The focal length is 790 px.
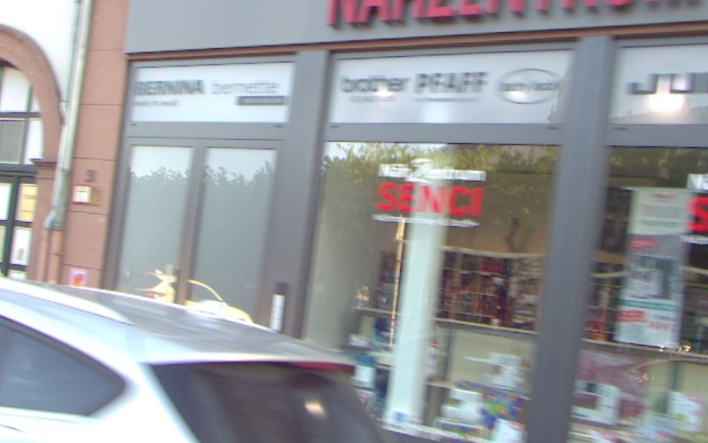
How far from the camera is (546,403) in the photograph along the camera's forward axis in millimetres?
5782

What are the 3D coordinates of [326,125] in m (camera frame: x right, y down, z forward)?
(-0.25, -0.80, 7.08)

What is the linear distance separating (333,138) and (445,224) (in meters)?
1.28

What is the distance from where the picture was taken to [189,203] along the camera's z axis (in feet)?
25.1

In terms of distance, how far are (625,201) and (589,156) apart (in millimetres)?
3397

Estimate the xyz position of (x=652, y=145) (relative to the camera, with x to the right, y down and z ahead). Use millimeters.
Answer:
(2095, -500, 5816)

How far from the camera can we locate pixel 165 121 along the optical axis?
824cm

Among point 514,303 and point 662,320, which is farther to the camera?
point 514,303

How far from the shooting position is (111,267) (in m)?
8.03

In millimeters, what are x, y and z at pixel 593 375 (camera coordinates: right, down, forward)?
(2078, 1297, 6940)

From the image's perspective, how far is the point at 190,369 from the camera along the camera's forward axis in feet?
7.59

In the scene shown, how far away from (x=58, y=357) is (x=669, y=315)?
5.13m

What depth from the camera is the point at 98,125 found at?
828cm

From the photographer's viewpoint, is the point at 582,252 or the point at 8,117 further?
the point at 8,117

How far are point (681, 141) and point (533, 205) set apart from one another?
12.7 feet

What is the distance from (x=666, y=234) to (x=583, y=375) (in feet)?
4.52

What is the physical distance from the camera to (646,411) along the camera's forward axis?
6709 mm

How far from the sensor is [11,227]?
905 cm

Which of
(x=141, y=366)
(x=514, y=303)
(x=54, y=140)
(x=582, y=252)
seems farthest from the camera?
(x=514, y=303)

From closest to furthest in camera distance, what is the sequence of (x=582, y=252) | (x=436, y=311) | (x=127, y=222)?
(x=582, y=252) < (x=436, y=311) < (x=127, y=222)

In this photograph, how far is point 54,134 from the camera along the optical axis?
8.60m

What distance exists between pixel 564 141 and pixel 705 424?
2.55 metres
